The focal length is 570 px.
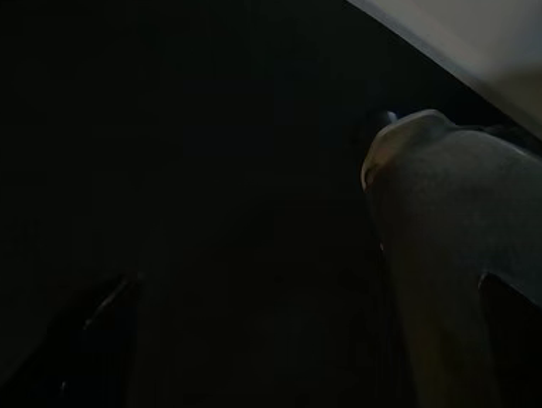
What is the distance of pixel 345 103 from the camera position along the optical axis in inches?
22.13

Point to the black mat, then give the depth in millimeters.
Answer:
[104, 110], 574 millimeters

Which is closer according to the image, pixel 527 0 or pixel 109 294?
pixel 109 294

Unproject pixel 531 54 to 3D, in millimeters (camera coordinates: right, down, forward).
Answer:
(253, -144, 556)

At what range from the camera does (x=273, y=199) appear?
0.58 m

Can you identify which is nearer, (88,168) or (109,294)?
(109,294)

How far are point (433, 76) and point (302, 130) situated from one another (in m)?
0.14

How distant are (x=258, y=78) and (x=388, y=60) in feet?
0.41

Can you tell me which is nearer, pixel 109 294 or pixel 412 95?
pixel 109 294

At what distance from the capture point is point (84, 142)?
1.906ft

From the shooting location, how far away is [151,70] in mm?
565

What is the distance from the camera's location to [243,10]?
55.3 centimetres

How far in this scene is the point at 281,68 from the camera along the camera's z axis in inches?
22.04

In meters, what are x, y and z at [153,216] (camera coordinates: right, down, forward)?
(-0.121, 0.014, 0.590)

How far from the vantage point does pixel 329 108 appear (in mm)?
563

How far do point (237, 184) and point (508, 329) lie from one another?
19.40 inches

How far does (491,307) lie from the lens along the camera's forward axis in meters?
0.10
